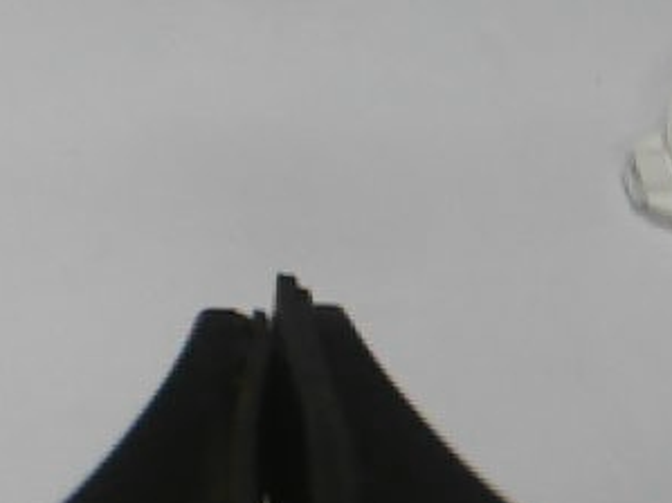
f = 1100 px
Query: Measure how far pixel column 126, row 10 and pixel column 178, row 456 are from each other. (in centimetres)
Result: 37.1 cm
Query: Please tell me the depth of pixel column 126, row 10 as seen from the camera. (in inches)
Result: 17.1 in
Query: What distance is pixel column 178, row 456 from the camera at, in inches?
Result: 3.5 in
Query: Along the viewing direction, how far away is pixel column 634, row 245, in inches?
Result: 15.1 in
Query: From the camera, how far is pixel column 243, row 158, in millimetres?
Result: 397 mm
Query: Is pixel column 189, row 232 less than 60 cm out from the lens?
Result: yes
